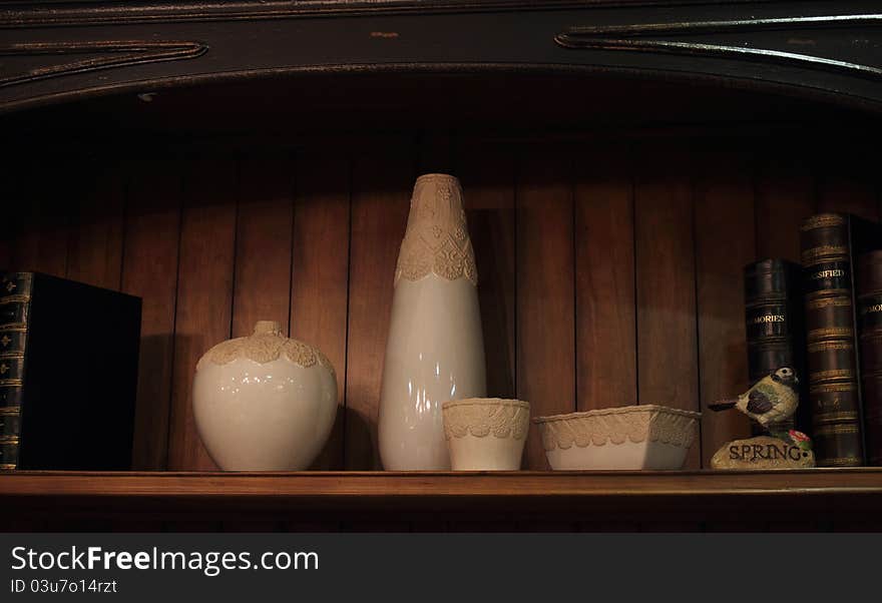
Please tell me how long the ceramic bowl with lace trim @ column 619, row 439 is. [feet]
I'd guess 0.7 feet.

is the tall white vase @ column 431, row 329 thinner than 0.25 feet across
No

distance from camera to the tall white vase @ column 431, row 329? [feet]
Roughly 8.3 feet.

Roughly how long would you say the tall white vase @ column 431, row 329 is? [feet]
It's about 1.4 feet long.

